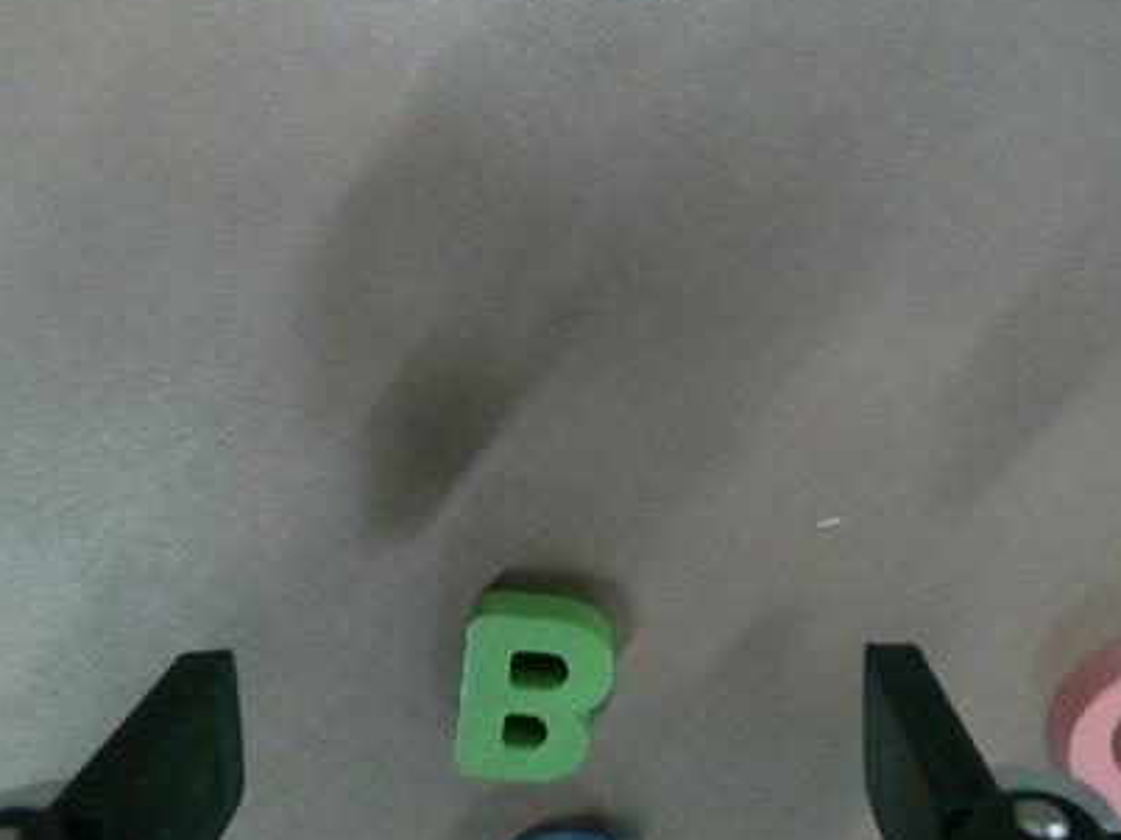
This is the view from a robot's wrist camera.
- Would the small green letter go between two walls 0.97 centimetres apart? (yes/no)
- no
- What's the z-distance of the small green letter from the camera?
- 18.6 centimetres
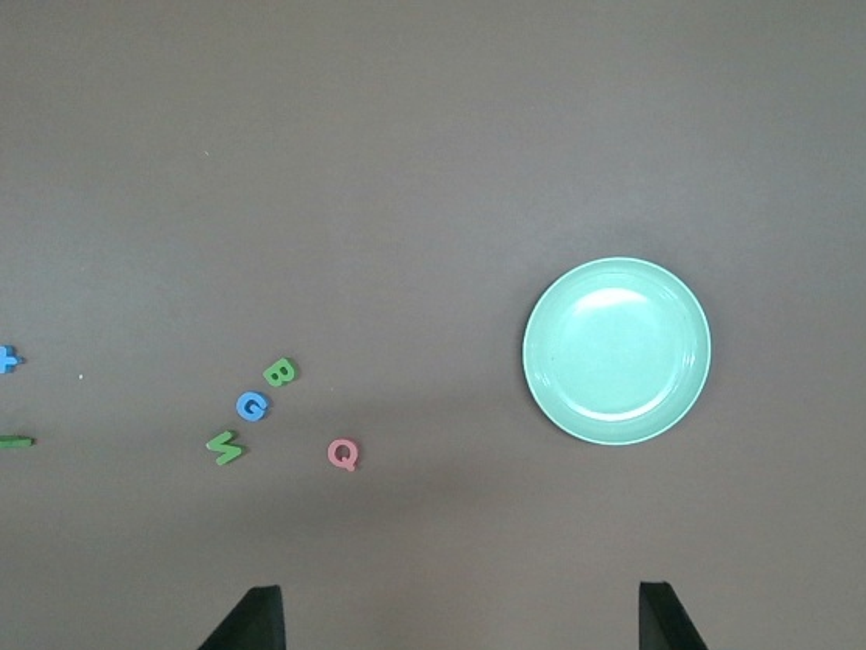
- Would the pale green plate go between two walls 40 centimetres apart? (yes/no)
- yes
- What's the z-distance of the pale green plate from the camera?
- 65.5 centimetres
